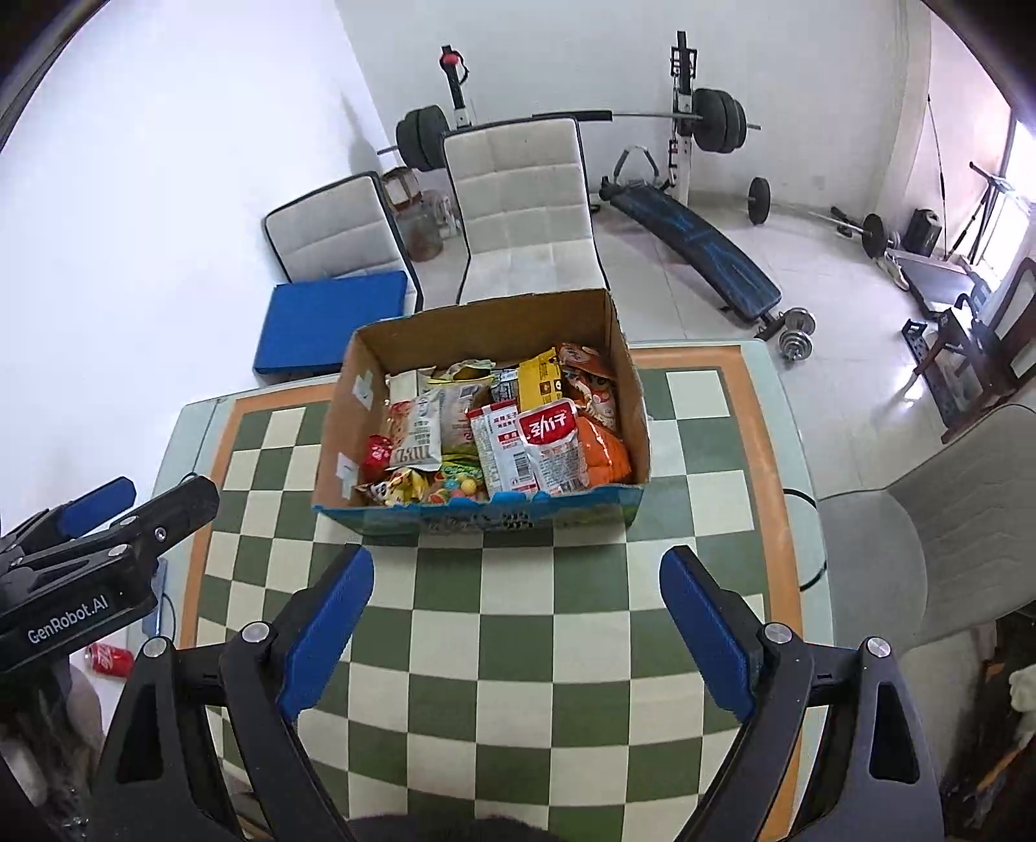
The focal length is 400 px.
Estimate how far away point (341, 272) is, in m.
1.06
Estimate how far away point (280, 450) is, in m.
0.56
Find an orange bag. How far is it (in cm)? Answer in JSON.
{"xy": [606, 457], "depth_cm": 37.9}
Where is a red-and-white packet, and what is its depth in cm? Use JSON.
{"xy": [551, 447], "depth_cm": 42.6}
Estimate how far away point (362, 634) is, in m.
0.40
